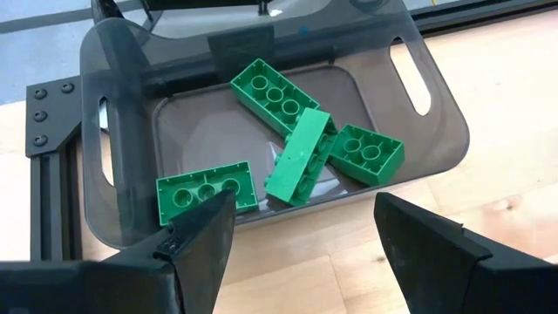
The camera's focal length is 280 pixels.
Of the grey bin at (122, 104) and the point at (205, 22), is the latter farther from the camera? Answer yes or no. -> Yes
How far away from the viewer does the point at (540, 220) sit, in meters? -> That's 0.214 meters.
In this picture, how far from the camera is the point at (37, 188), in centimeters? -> Close to 19.5 centimeters.
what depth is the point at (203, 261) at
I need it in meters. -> It's 0.076 meters away.
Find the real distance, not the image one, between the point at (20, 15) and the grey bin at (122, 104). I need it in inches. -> Roughly 65.9 inches in a straight line.
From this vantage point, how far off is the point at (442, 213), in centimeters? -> Somewhere near 21.5 centimeters.
